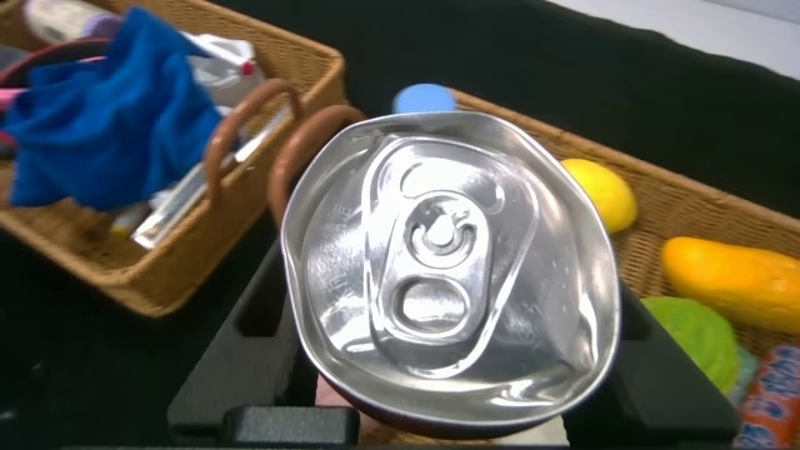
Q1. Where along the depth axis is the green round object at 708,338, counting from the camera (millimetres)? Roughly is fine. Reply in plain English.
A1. The green round object at 708,338 sits about 267 mm away.

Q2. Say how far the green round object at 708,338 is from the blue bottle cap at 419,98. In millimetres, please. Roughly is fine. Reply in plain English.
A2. I'd say 247 mm.

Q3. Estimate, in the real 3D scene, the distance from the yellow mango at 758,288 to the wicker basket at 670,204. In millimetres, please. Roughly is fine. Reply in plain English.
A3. Roughly 89 mm.

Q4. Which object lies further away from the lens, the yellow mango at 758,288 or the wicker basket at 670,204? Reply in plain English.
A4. The farther one is the wicker basket.

